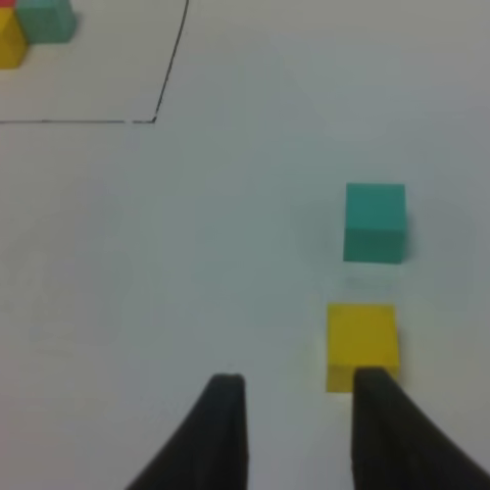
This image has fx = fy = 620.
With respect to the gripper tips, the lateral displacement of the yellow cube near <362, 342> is 56 mm right.
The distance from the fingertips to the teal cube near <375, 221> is 300 mm.
